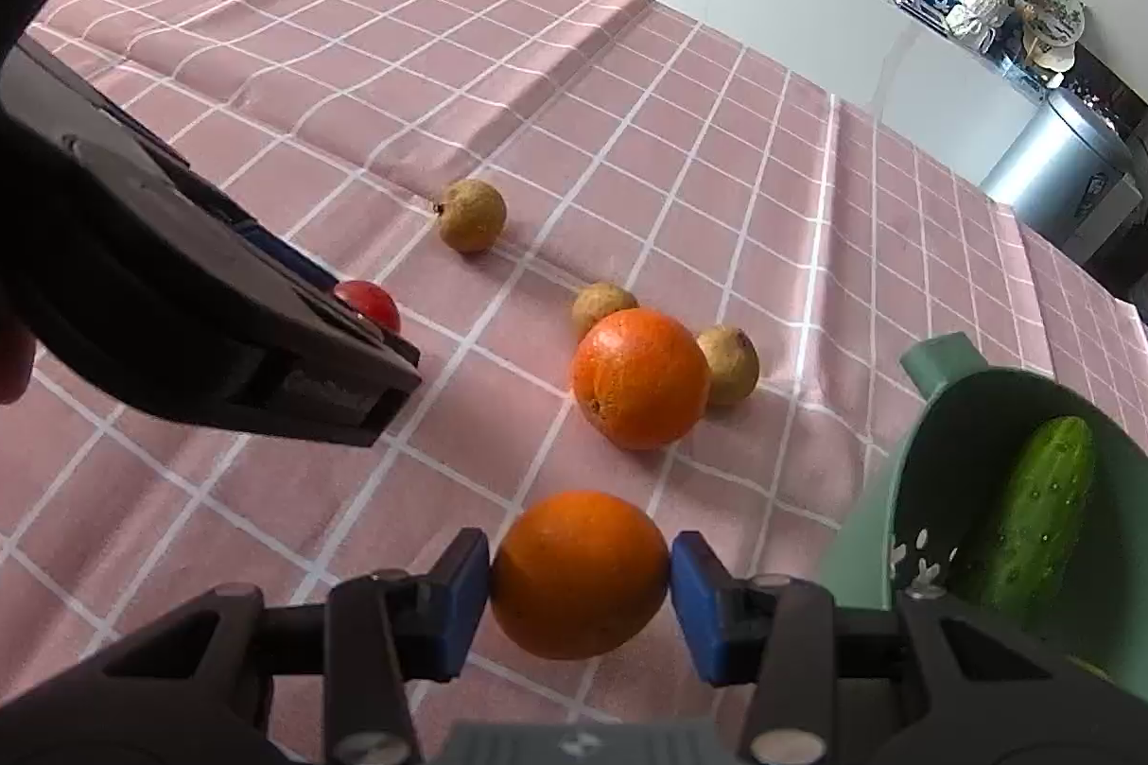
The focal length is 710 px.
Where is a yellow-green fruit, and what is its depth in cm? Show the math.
Location: (475, 212)
Endpoints: (449, 247), (490, 185)
Span in pixels = √((490 − 449)² + (247 − 185)²) = 74 px
Real span ≈ 2.7 cm
Depth = focal length × real span / span in pixels = 710 × 2.7 / 74 = 25.9 cm
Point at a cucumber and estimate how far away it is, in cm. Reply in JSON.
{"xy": [1020, 549], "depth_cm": 17.7}
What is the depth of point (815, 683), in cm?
6.8
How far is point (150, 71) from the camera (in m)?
0.269
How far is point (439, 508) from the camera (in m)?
0.198
